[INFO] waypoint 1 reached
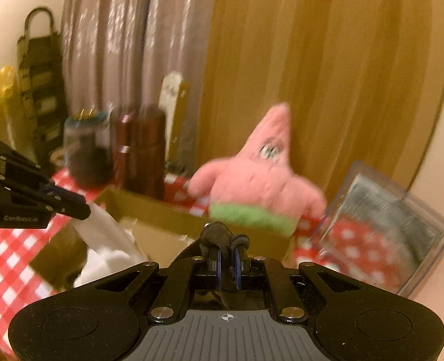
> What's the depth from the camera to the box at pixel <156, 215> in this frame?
36.6 cm from the camera.
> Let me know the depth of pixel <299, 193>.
About 34.5 cm.
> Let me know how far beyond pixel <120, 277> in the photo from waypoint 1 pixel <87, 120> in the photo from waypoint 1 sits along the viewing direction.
Something like 32.5 cm.
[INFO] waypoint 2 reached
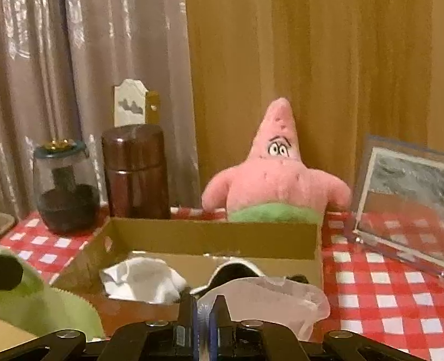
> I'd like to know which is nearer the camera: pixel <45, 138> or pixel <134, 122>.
Pixel <134, 122> is in front.
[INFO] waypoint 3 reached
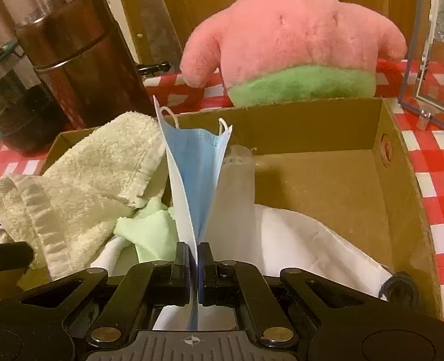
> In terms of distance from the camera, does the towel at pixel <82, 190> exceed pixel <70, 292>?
Yes
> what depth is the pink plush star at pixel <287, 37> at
It's 21.4 cm away.
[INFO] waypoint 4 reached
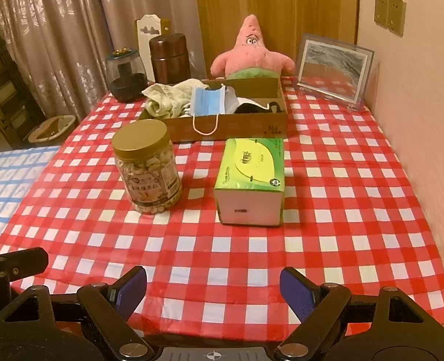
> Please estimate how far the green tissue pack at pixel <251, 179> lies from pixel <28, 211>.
roughly 48.1 cm
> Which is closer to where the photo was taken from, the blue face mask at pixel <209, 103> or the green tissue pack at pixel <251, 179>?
Should be the green tissue pack.
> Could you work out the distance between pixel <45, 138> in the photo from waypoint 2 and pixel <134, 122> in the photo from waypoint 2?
Somewhere around 74.5 cm.
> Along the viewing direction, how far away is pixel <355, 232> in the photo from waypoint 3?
22.2 cm, roughly.
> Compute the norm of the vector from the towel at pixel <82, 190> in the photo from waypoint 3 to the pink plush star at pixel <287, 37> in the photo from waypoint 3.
Close to 20.5 cm.
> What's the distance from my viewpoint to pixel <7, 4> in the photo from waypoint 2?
That's 160.9 cm.
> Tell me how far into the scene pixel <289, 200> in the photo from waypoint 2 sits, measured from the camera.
It's 60.7 cm away.
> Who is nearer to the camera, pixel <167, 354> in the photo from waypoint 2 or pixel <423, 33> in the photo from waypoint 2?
That's pixel <167, 354> in the photo from waypoint 2.
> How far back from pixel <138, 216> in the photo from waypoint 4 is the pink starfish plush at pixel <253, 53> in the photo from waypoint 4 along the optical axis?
23.3 cm farther.
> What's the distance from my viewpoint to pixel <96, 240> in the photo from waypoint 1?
22.5 cm.
